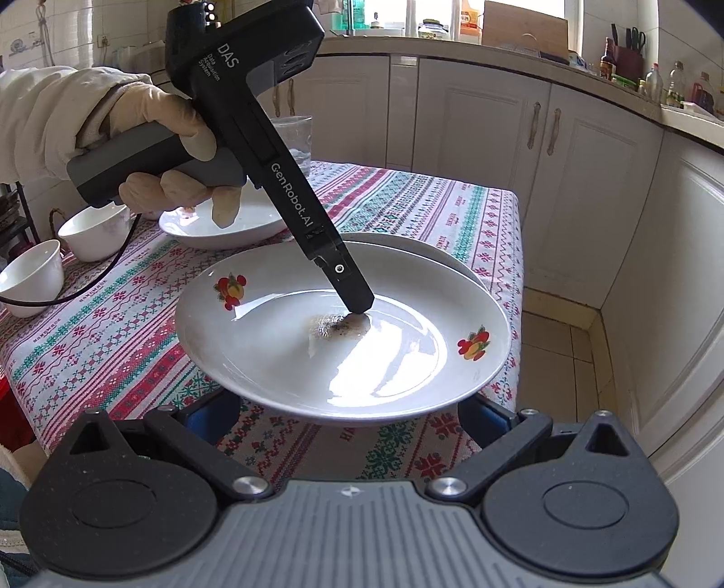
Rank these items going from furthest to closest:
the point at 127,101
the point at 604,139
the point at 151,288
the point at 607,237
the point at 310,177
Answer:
the point at 607,237 → the point at 604,139 → the point at 310,177 → the point at 151,288 → the point at 127,101

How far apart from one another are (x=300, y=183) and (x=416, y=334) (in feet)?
0.32

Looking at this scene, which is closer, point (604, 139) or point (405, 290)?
point (405, 290)

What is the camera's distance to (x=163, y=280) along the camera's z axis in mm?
298

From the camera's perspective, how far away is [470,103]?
2.577 ft

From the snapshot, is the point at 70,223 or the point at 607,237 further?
the point at 607,237

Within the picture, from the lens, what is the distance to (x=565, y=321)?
1052mm

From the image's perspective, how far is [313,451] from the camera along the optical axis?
0.17 meters

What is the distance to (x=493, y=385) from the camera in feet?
0.64

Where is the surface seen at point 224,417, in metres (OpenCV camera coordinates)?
(-0.046, 0.039, 0.112)

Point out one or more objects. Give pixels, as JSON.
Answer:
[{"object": "glass", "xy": [294, 136]}]

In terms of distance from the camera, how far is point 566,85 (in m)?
0.61

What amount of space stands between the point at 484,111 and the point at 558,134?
0.22 metres

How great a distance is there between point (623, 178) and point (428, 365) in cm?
101.1

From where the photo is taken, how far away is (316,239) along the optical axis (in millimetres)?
164

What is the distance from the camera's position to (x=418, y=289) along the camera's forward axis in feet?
0.65

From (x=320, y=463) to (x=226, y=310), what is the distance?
9.6cm

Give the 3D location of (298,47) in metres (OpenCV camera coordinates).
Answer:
(-0.028, -0.141, 0.139)
